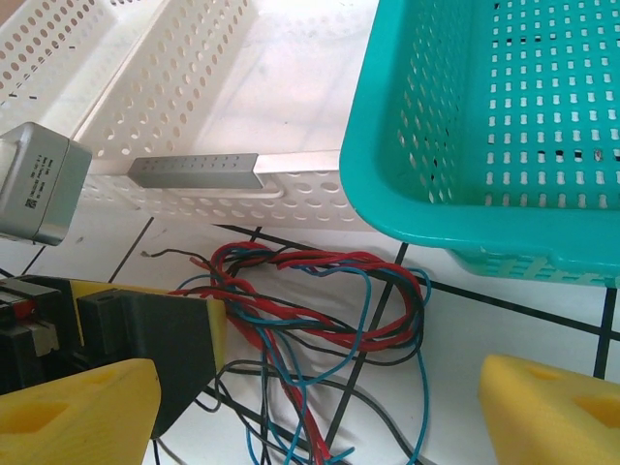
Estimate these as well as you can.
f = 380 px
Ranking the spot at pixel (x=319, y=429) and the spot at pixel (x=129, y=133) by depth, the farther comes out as the spot at pixel (x=129, y=133).
